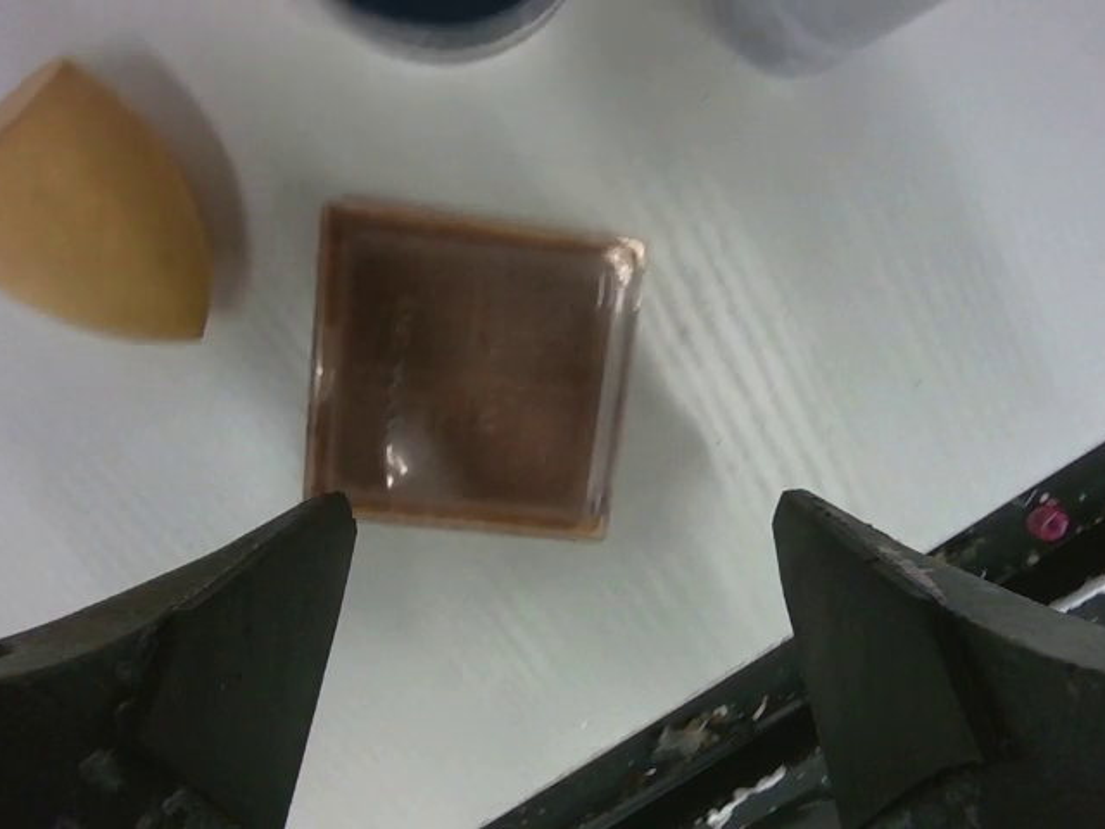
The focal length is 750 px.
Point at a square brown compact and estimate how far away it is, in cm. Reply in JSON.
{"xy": [475, 311], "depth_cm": 15.8}
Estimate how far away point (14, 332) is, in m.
0.16
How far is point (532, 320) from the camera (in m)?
0.16
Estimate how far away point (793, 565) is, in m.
0.14
